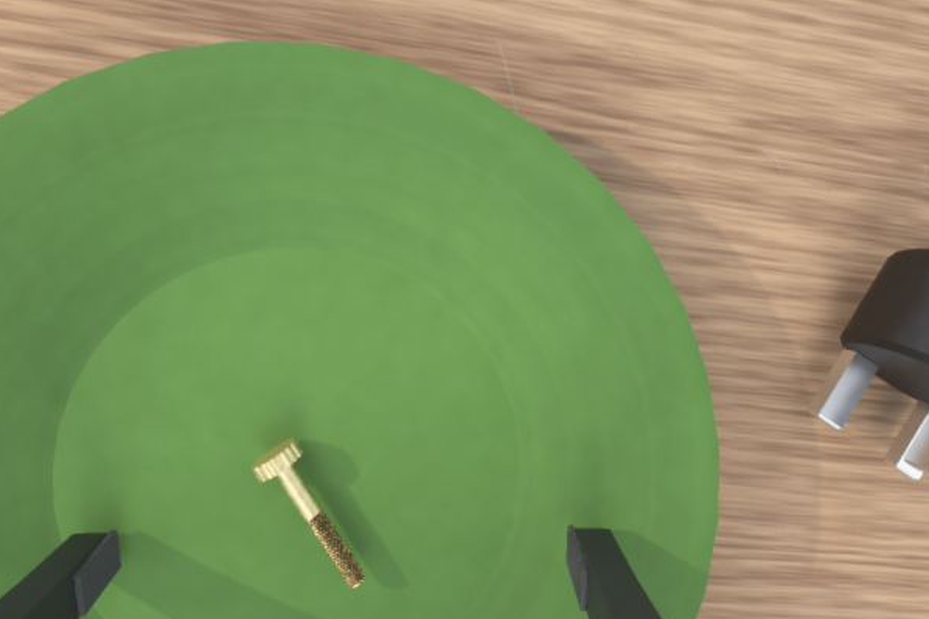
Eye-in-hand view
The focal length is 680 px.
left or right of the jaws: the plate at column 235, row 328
Left
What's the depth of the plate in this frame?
Roughly 13.5 cm
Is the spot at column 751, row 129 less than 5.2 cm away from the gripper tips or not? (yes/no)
No
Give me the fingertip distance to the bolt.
Roughly 1.1 cm
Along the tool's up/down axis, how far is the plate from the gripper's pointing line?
Up by 4.1 cm
